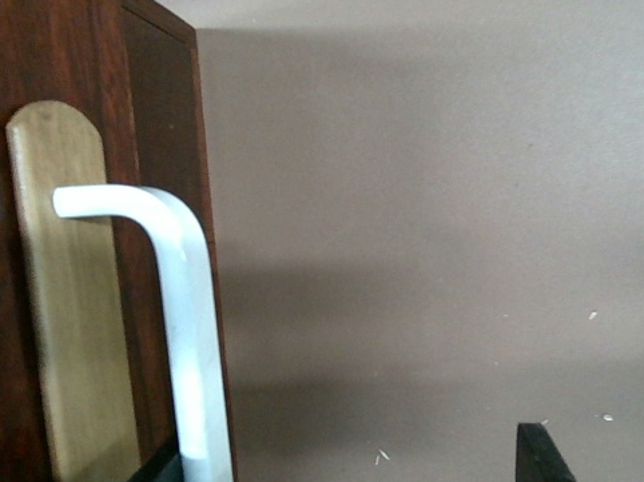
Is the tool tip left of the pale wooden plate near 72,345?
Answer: nope
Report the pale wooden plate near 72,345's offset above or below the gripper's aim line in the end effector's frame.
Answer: up 4.3 cm
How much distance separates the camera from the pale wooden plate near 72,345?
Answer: ~12.8 cm
